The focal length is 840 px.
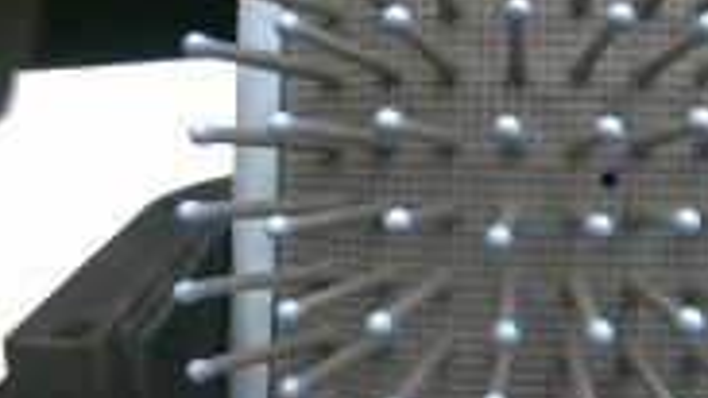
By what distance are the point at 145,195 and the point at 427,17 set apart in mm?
326

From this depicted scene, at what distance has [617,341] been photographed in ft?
0.269

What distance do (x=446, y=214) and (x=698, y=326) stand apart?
26 mm

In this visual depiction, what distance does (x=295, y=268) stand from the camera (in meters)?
0.080

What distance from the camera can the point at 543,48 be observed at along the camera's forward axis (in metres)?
0.080

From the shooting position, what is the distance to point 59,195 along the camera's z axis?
38.0cm

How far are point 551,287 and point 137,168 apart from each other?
35.4cm

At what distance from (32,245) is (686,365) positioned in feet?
1.001

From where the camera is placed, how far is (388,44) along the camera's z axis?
8.3cm

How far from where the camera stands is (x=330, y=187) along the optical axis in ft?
0.278

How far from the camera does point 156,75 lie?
516mm

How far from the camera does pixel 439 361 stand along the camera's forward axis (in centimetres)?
8.2

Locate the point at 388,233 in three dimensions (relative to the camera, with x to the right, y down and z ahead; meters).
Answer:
(0.004, 0.003, 0.085)

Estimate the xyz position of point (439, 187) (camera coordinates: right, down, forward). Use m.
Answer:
(0.009, -0.001, 0.084)

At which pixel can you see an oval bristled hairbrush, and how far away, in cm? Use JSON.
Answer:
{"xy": [590, 183], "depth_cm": 8.1}
